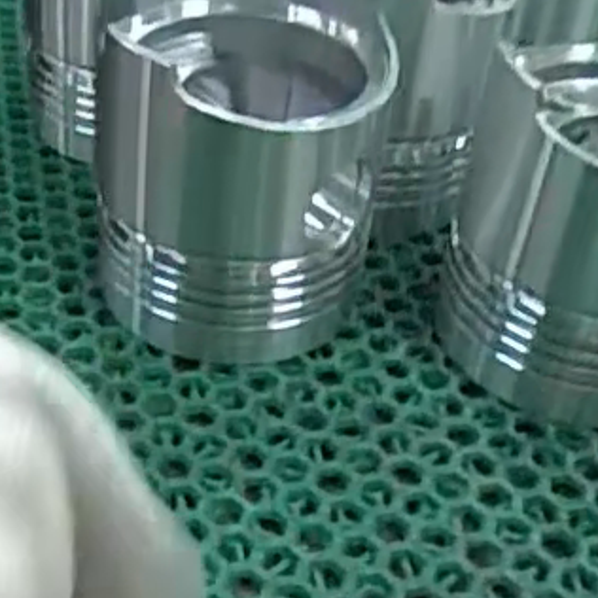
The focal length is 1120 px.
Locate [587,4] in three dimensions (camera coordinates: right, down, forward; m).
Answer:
(0.109, -0.112, 0.439)

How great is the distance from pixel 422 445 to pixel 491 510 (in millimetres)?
28

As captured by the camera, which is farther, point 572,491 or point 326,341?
point 326,341

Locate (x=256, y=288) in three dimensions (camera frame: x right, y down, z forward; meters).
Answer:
(-0.012, -0.003, 0.323)

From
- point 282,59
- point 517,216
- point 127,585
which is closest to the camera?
point 127,585

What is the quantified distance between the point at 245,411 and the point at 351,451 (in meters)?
0.032

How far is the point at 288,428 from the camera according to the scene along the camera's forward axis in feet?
1.052

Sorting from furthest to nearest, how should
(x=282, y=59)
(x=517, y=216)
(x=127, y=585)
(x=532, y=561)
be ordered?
(x=282, y=59) > (x=517, y=216) > (x=532, y=561) > (x=127, y=585)

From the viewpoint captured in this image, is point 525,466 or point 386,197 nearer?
point 525,466

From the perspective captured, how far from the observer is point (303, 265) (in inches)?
12.89

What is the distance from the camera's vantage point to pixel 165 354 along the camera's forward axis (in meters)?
0.340

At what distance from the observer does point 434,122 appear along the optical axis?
0.370 m

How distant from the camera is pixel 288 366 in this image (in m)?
0.342

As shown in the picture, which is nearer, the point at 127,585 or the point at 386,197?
the point at 127,585

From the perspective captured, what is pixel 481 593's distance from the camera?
0.283 m

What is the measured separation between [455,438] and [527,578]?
0.050 m

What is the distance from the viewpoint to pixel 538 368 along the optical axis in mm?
331

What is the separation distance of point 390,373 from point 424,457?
34 millimetres

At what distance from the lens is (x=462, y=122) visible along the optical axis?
37.8 cm

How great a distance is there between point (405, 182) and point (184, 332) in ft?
0.325

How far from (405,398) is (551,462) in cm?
4.5

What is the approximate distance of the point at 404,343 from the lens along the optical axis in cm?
35.6

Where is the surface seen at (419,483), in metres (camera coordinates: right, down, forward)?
(0.032, 0.050, 0.309)
